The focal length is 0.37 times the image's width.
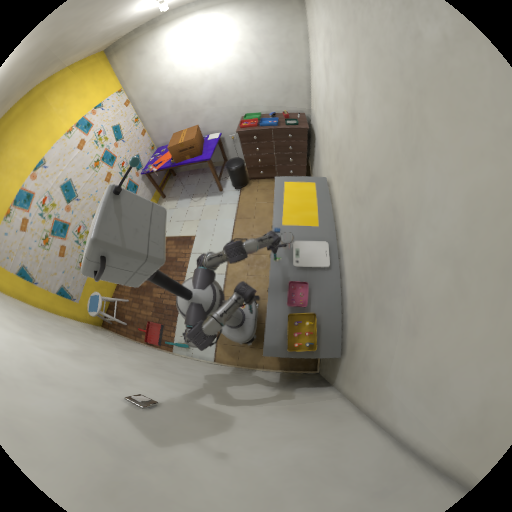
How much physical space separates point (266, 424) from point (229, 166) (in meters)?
2.437

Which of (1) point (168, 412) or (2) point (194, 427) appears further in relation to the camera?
(1) point (168, 412)

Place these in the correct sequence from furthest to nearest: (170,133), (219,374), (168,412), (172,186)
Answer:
(172,186) > (170,133) > (219,374) > (168,412)

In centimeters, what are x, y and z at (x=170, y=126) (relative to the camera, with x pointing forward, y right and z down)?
(211.3, -122.2, -185.0)

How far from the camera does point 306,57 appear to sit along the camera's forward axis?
118.9 centimetres

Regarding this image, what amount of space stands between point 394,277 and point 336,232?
2.586 ft

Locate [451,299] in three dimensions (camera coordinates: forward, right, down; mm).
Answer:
(213, 358, 80)

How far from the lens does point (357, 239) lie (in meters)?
0.789

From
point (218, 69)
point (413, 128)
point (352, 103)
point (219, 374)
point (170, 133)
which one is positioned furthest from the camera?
point (170, 133)

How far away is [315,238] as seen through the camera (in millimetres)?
1169

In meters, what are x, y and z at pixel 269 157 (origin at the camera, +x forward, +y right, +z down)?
(2.131, 0.165, -1.205)

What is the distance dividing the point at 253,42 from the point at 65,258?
303.3 cm

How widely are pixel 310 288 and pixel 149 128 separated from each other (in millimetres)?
3000

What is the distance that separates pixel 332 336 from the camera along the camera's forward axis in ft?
2.975

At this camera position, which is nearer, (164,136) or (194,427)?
(194,427)

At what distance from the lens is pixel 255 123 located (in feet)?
5.765

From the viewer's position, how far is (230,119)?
2055 mm

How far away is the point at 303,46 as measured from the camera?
1069 millimetres

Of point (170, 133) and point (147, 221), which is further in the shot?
point (170, 133)

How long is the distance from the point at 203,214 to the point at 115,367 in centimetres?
206.2

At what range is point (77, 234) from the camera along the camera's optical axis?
4.775 ft

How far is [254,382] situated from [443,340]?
3.580ft

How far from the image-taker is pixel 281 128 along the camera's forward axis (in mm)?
1728
